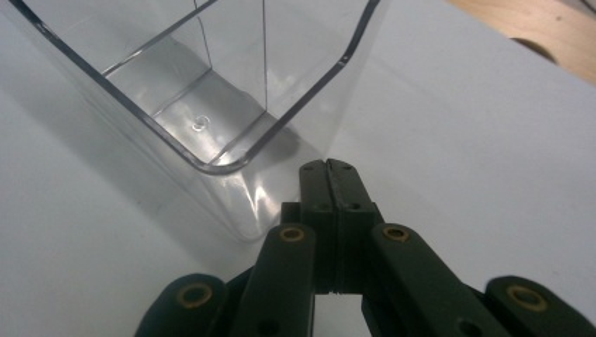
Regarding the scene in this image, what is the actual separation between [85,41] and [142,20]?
0.113ft

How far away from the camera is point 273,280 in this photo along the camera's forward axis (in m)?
0.057

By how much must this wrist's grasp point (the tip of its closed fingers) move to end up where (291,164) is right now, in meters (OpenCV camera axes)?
(-0.012, -0.008, 0.041)

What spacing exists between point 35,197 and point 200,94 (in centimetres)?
9.0

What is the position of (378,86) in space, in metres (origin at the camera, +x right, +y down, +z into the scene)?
(0.047, -0.048, 0.178)

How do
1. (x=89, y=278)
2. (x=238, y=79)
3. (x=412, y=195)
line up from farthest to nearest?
(x=238, y=79), (x=412, y=195), (x=89, y=278)

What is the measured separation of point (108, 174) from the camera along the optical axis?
0.477 ft

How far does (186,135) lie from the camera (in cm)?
15.6

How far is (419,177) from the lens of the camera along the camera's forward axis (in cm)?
15.7

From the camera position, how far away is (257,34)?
189 millimetres

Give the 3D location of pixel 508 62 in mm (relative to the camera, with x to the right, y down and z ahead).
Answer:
(134, -67, 193)

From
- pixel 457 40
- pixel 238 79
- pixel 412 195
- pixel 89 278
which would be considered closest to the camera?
pixel 89 278

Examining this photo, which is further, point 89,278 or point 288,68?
point 288,68

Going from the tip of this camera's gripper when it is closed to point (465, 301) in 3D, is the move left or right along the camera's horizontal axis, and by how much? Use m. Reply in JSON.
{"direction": "right", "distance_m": 0.020}

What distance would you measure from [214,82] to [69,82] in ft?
0.252

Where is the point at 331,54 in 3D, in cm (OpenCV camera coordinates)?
(2.1, -7.0, 18.7)

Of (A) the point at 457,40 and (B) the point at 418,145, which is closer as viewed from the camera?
(B) the point at 418,145

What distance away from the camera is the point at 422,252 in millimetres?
65

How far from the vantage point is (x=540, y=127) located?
0.175 meters

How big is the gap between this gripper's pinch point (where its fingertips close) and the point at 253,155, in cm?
5.1

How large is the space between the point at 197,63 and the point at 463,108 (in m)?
0.155

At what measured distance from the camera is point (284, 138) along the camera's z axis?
16.0 centimetres

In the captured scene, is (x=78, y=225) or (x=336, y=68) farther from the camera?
(x=336, y=68)

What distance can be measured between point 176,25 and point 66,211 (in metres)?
0.120

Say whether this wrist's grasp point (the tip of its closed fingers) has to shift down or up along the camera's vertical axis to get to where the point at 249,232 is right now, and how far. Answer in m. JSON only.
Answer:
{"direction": "down", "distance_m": 0.023}

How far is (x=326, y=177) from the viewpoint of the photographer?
0.325ft

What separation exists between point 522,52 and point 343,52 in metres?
0.118
